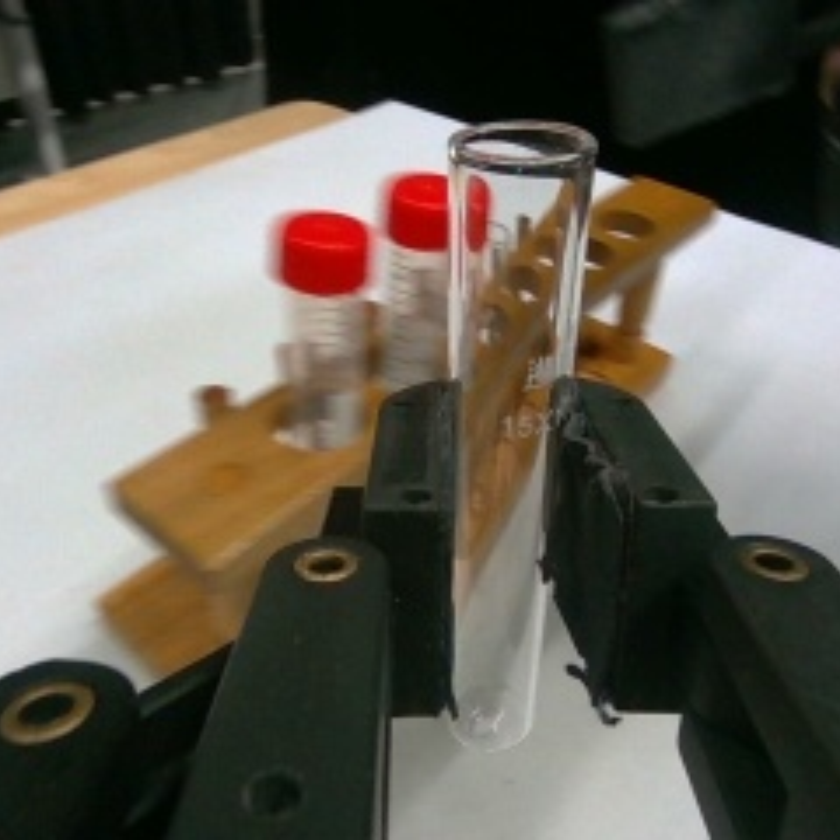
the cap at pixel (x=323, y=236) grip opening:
2 cm
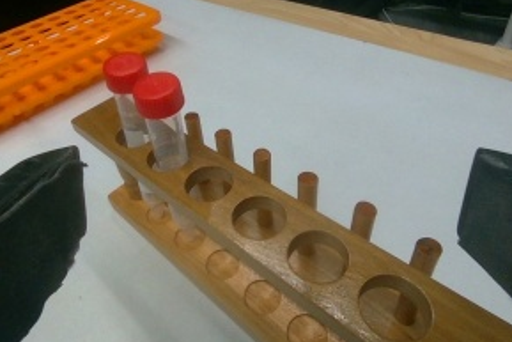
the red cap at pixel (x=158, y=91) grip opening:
2 cm
